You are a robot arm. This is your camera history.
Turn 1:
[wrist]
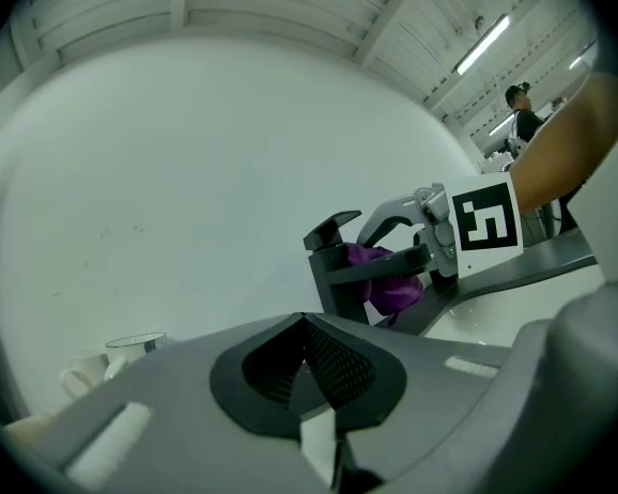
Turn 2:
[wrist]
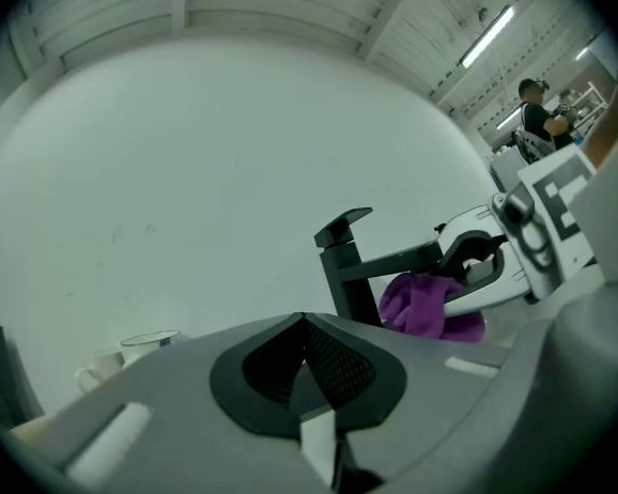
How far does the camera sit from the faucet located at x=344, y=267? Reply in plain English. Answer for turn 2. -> Somewhere near 0.199 m.
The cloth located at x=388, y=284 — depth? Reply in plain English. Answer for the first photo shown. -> It's roughly 0.192 m from the lens.
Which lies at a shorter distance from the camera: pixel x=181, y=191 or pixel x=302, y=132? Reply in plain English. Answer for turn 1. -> That's pixel x=181, y=191.
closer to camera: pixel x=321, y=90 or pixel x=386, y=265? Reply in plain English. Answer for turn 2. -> That's pixel x=386, y=265.
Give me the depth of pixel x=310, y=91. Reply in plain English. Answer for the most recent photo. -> That's 0.411 m.
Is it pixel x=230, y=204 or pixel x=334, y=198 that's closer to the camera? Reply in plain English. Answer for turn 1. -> Pixel x=230, y=204, I think.
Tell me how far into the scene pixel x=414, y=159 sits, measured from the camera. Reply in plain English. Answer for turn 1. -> 0.547 m.
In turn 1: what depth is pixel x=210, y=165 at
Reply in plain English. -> It's about 0.247 m away.
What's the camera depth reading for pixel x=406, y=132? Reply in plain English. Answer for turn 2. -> Approximately 0.540 m.
